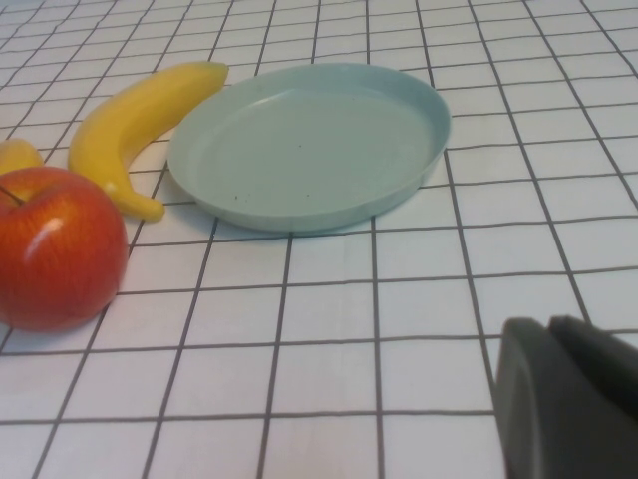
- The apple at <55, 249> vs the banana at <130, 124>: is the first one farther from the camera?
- Nope.
